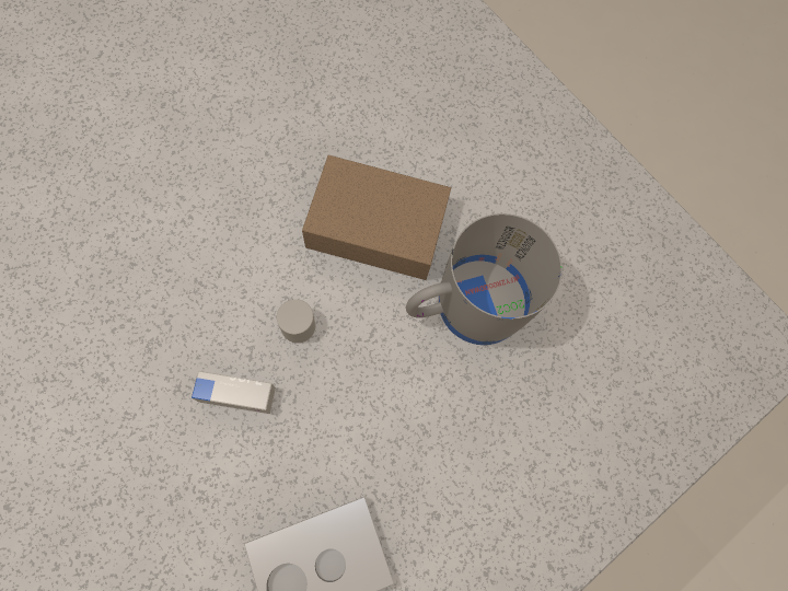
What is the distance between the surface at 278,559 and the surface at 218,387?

5.9 inches.

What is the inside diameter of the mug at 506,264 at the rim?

3.5 inches.

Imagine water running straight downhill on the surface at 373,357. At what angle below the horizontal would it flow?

0 degrees.

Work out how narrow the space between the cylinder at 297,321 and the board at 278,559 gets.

5.9 inches.

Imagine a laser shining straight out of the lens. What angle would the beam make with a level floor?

72 degrees.

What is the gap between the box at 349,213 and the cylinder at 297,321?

2.4 inches.

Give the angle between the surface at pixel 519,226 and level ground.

90 degrees.

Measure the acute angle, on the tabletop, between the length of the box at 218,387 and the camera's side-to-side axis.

9 degrees.

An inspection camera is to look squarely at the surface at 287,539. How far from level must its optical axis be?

90 degrees.

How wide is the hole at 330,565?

1.0 inches.

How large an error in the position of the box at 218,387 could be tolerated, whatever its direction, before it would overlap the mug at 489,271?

5.2 inches.

